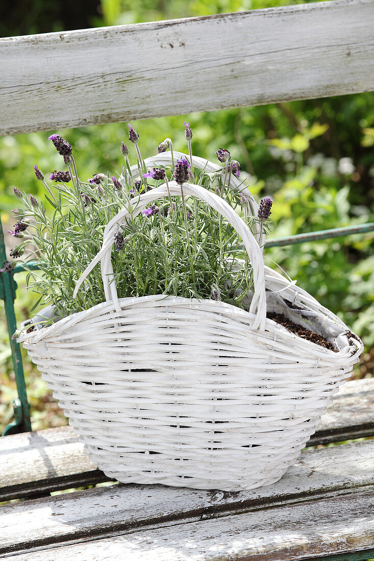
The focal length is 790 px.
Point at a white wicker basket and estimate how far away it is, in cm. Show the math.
Pixel: (194, 376)
Edges: (36, 364), (342, 379)
Size in the image = sqrt((342 - 36)^2 + (379 - 364)^2) = 306 px
Actual size ≈ 34.4 cm
Depth = focal length * actual size / size in the image = 790 * 34.4 / 306 = 88.8 cm
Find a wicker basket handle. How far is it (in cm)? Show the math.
Pixel: (210, 201)
Edges: (104, 233), (262, 257)
Size in the image = sqrt((262 - 104)^2 + (257 - 233)^2) = 160 px
Actual size ≈ 17.0 cm
Depth = focal length * actual size / size in the image = 790 * 17.0 / 160 = 83.9 cm
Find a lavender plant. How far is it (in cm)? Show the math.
Pixel: (144, 237)
Edges: (9, 233), (261, 228)
Size in the image = sqrt((261 - 9)^2 + (233 - 228)^2) = 252 px
Actual size ≈ 29.2 cm
Depth = focal length * actual size / size in the image = 790 * 29.2 / 252 = 91.5 cm
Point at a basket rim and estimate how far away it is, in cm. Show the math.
Pixel: (225, 308)
Edges: (23, 333), (357, 336)
Size in the image = sqrt((357 - 23)^2 + (336 - 333)^2) = 334 px
Actual size ≈ 36.9 cm
Depth = focal length * actual size / size in the image = 790 * 36.9 / 334 = 87.3 cm
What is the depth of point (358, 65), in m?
1.123
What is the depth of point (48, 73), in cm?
104.3
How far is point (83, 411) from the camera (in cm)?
91.9
